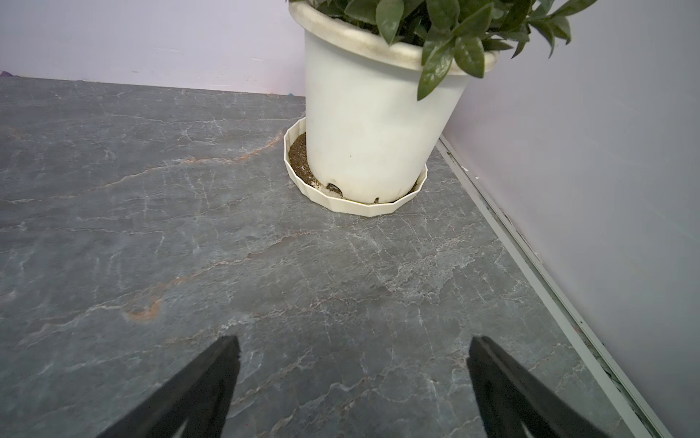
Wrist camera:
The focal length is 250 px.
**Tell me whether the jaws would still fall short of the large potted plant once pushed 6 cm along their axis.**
Yes.

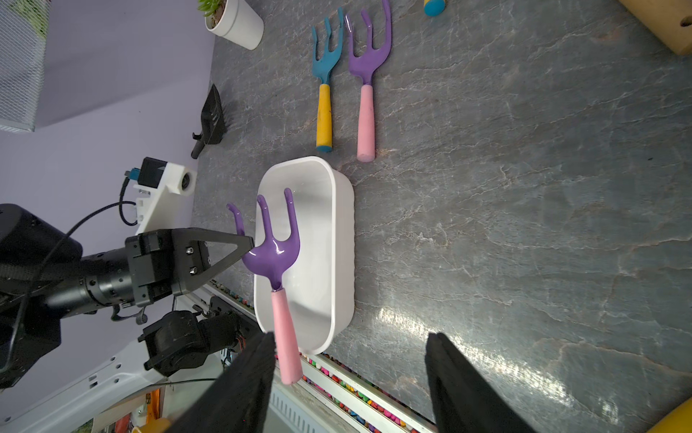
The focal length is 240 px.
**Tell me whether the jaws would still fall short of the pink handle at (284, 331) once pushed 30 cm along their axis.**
No.

